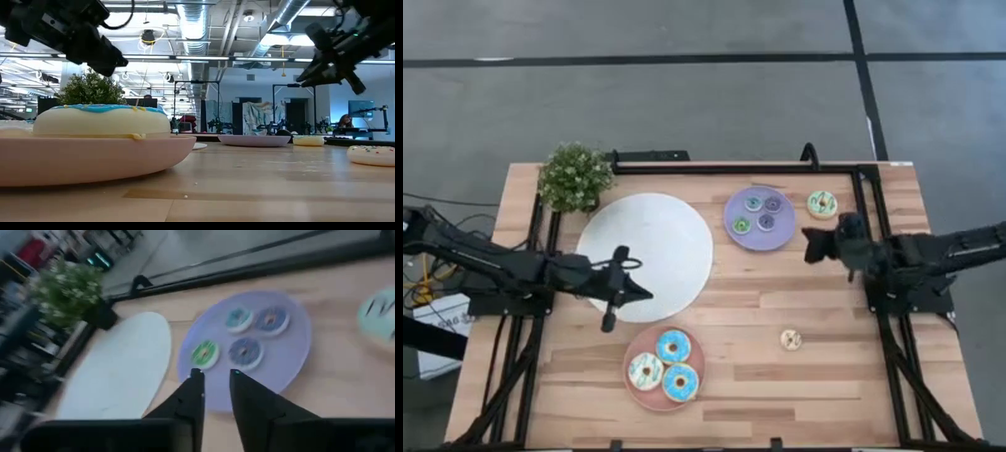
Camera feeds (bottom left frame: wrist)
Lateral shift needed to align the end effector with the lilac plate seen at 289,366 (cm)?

Relative to the jaws, the side-to-side position of the lilac plate seen at 289,366 is 9.8 cm right.

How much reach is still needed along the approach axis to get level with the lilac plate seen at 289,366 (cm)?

The forward distance from the fingertips along the gripper's axis to the lilac plate seen at 289,366 is 11.3 cm.

